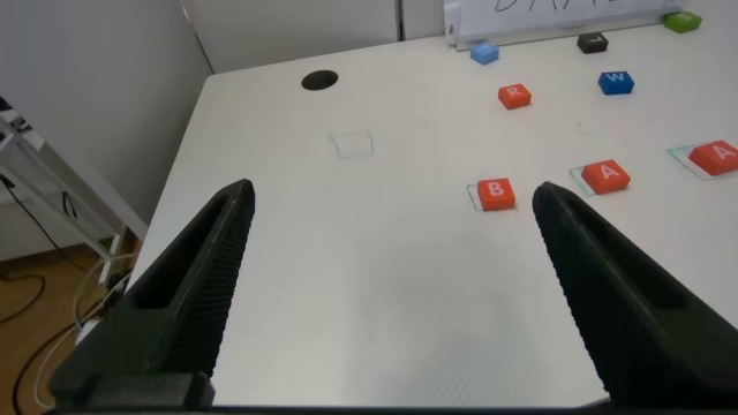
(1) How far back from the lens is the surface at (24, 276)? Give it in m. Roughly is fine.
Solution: 1.22
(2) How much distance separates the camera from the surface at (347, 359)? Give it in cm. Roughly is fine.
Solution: 29
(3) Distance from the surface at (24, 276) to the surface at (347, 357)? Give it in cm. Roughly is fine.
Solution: 144
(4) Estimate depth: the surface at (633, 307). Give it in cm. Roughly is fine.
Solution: 8
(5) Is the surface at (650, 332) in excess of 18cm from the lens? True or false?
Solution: False.
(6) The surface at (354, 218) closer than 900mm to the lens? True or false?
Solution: True.
